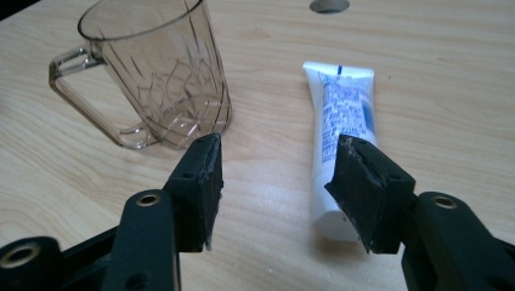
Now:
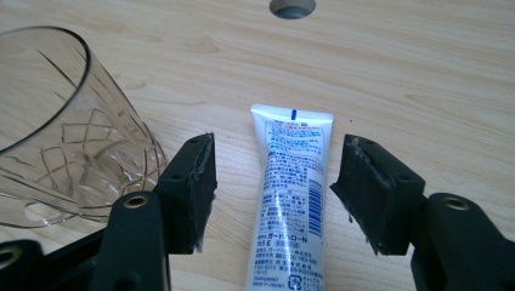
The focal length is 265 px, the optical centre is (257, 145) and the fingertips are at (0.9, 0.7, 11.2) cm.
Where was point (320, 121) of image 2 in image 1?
[362, 75]
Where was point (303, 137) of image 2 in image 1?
[348, 87]
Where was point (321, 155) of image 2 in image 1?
[367, 100]
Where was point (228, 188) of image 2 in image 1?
[286, 125]
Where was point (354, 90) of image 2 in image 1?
[389, 56]
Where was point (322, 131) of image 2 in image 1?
[365, 83]
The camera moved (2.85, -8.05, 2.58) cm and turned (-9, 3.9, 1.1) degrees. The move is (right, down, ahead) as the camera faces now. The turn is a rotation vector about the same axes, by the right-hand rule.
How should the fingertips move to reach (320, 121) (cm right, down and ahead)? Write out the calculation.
Match in image 1: (362, 75)
Lens distortion: small
Corrected for the turn = (362, 75) rotated by (9, -3.9, -1.1) degrees = (345, 29)
Shift in y = 29 - 121 = -92 px
Pixels from centre = 29 - 145 = -116 px
Depth = (focal length · move down - pixels from centre · move ahead) / shift = (265 · (-8.05) - (-116) · 2.58) / (-92) = (-2133.25 - (-299.28)) / (-92) = -1833.97 / (-92) = 19.9 cm
Right of the camera = (x - centre x) · depth / focal length = (320 - 257) · 19.9 / 265 = 4.7 cm
Down from the camera = (y - centre y) · depth / focal length = (121 - 145) · 19.9 / 265 = -1.8 cm
Offset = (right, down, depth) - fingertips = (4.7, -1.8, 19.9) - (0.9, 0.7, 11.2) = (3.8, -2.5, 8.7) cm
Between the fingers? no
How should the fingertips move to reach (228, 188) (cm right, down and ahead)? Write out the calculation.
Match in image 1: (286, 125)
Lens distortion: small
Corrected for the turn = (286, 125) rotated by (9, -3.9, -1.1) degrees = (268, 82)
Shift in y = 82 - 188 = -106 px
Pixels from centre = 82 - 145 = -63 px
Depth = (focal length · move down - pixels from centre · move ahead) / shift = (265 · (-8.05) - (-63) · 2.58) / (-106) = (-2133.25 - (-162.54)) / (-106) = -1970.71 / (-106) = 18.6 cm
Right of the camera = (x - centre x) · depth / focal length = (228 - 257) · 18.6 / 265 = -2.0 cm
Down from the camera = (y - centre y) · depth / focal length = (188 - 145) · 18.6 / 265 = 3.0 cm
Offset = (right, down, depth) - fingertips = (-2.0, 3.0, 18.6) - (0.9, 0.7, 11.2) = (-2.9, 2.3, 7.4) cm
Between the fingers? no
